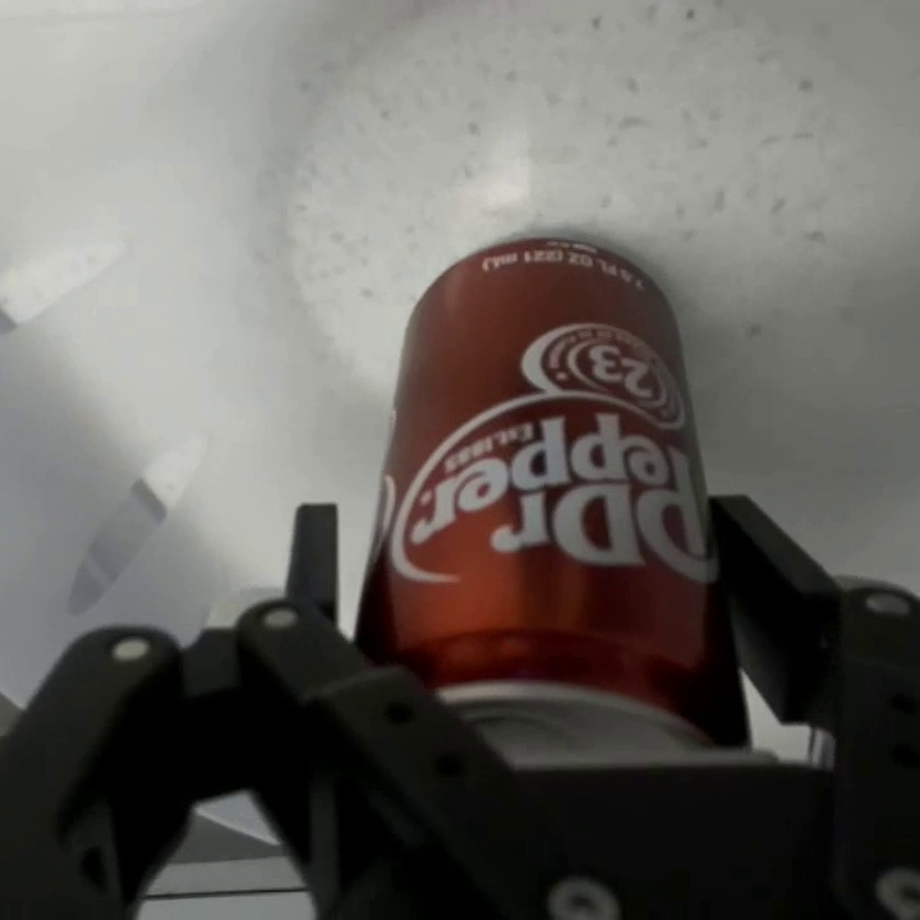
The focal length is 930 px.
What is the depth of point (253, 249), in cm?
19.6
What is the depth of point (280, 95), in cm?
17.3
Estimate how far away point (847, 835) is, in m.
0.076
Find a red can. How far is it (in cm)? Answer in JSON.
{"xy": [543, 557], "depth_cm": 13.1}
